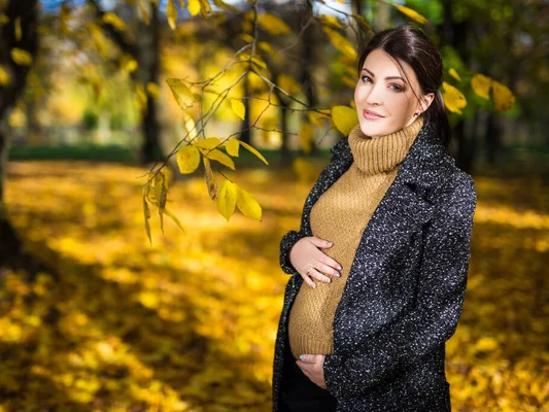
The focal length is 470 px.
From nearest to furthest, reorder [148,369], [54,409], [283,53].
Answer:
[283,53] < [54,409] < [148,369]

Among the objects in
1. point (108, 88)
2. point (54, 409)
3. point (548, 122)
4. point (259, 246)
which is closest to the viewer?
point (54, 409)

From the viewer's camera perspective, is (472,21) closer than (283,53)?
No

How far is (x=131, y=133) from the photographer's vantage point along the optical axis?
14107mm

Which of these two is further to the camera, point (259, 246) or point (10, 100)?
point (259, 246)

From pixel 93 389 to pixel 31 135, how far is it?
37.6m

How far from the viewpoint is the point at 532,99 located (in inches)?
751

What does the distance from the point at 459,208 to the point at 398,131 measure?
270 millimetres

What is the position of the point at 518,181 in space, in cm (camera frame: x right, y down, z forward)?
(601, -60, 1145)

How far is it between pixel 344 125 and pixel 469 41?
1125 centimetres

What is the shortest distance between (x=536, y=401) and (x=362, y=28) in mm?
2175

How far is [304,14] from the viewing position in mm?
2357

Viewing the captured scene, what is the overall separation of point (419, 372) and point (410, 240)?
15.0 inches

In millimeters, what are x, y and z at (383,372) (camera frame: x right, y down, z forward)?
(286, 436, 1218)

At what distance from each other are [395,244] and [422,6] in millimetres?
10211

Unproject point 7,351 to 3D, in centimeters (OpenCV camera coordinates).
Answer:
(-173, 95, 303)

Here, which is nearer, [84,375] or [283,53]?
[283,53]

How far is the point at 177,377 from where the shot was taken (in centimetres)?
288

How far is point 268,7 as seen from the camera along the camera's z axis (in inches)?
156

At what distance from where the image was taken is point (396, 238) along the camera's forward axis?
1229mm

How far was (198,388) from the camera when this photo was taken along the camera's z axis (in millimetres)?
2749

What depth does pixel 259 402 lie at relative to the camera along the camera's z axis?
2.65m

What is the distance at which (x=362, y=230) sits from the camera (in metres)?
1.31
